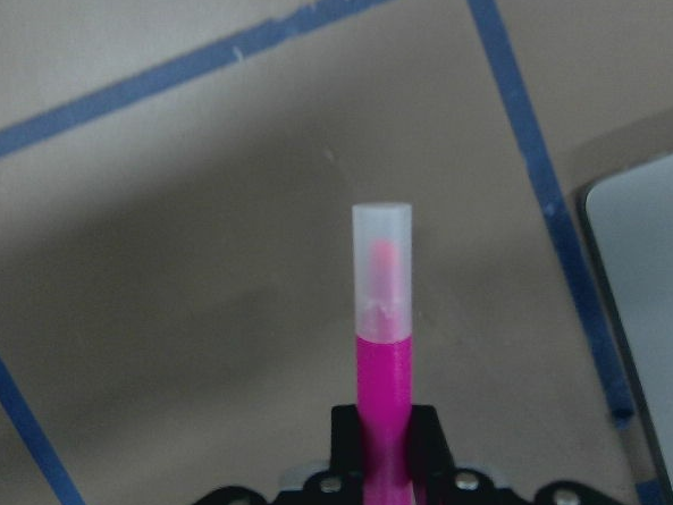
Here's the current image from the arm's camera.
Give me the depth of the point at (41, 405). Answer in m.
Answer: 0.235 metres
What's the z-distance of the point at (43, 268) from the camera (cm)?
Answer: 22.3 centimetres
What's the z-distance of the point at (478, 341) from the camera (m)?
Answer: 0.227 metres
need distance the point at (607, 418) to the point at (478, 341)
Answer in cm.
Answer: 7.0 centimetres
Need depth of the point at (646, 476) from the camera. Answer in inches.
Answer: 9.3 inches
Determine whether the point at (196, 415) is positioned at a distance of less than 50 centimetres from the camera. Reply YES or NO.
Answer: YES
